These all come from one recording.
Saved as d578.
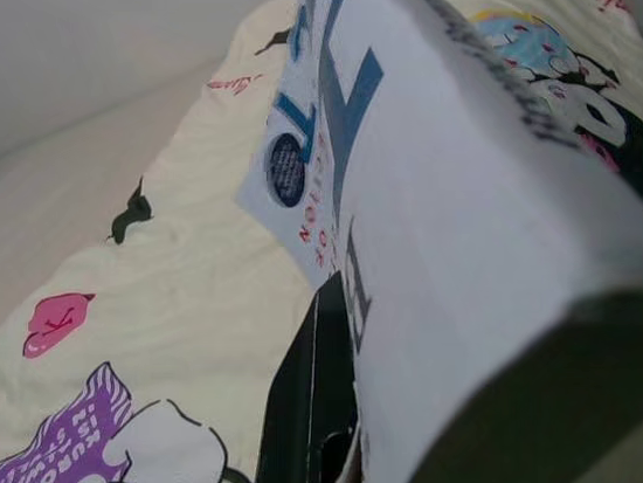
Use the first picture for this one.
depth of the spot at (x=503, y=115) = 5.1 cm.
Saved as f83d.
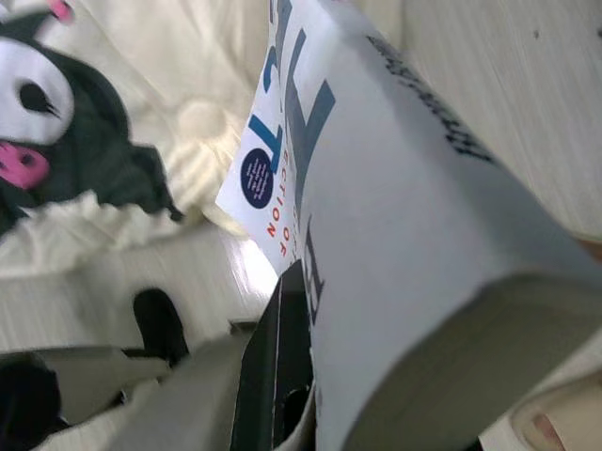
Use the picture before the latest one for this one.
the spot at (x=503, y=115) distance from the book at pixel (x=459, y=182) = 0.9 cm.
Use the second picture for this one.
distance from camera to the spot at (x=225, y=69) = 23.7 cm.
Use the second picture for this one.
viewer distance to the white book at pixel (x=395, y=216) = 5.0 cm.
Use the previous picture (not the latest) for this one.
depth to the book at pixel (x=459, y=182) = 5.0 cm.
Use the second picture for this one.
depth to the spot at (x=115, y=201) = 34.1 cm.
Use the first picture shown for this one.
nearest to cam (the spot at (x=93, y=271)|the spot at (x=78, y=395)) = The spot at (x=78, y=395).
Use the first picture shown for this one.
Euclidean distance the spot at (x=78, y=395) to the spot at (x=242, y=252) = 14.9 cm.
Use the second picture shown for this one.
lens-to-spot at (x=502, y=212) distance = 4.3 cm.
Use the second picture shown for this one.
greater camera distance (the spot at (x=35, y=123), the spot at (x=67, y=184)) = The spot at (x=67, y=184).
